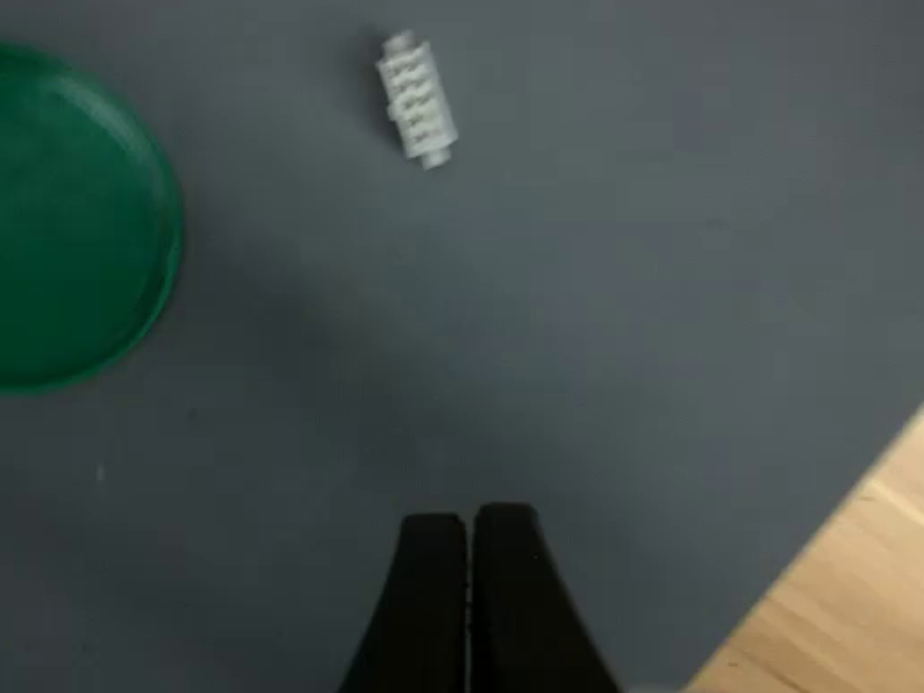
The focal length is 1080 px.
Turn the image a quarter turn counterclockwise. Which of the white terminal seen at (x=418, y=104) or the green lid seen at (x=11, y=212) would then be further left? The white terminal
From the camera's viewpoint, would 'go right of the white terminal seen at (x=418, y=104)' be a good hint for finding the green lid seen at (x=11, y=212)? No
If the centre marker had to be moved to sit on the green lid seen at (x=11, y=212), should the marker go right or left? Left
